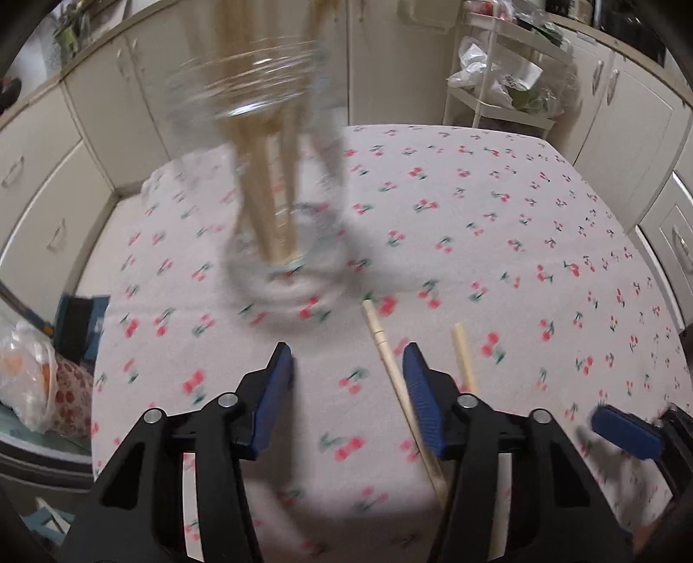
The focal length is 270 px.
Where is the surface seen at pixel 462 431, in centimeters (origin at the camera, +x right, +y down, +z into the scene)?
(3.6, 4.5, 6.6)

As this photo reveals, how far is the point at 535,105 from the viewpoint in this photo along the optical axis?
20.73 inches

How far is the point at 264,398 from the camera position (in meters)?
0.08

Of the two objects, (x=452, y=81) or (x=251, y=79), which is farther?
(x=452, y=81)

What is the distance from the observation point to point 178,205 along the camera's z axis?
0.19 meters

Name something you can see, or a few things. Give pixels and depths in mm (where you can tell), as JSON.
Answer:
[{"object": "cherry-print counter", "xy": [519, 242], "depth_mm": 169}, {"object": "glass jar", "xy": [277, 182]}]

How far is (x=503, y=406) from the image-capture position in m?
0.11

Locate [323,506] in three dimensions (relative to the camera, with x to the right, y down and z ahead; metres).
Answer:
(-0.009, 0.102, 0.089)

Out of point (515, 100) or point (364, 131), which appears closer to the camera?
point (364, 131)

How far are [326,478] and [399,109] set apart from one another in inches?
39.56

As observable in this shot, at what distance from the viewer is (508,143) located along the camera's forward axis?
24.8 centimetres

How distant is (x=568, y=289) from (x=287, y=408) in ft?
0.67

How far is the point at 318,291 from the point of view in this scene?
0.15 m

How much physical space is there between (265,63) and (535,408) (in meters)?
0.20

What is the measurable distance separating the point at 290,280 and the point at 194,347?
69 mm

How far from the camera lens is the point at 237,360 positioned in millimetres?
128

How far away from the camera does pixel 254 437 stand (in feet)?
0.22

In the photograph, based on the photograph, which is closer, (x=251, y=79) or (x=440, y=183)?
(x=251, y=79)
